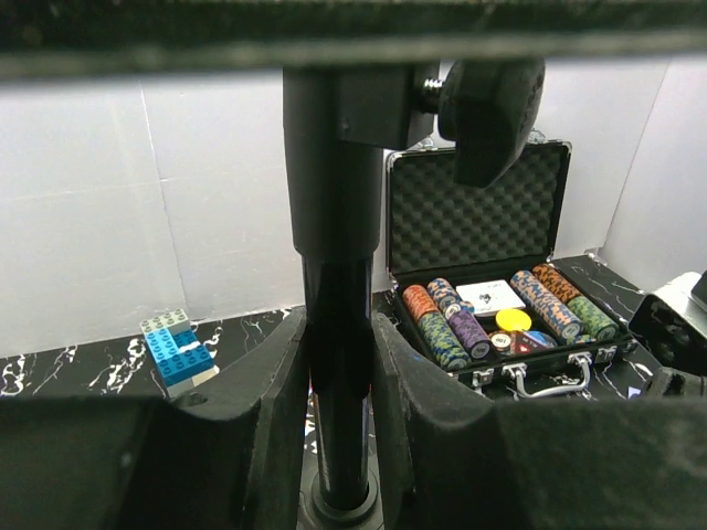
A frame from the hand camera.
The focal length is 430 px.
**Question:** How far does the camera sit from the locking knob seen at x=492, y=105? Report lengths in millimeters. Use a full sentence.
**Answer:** The camera is separated from the locking knob seen at x=492, y=105 by 77 mm.

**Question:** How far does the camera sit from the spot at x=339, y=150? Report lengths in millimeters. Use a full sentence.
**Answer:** The camera is separated from the spot at x=339, y=150 by 93 mm.

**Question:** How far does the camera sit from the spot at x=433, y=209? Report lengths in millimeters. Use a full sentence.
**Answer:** The camera is separated from the spot at x=433, y=209 by 678 mm.

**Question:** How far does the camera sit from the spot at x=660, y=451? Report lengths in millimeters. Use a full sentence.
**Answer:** The camera is separated from the spot at x=660, y=451 by 32 mm.

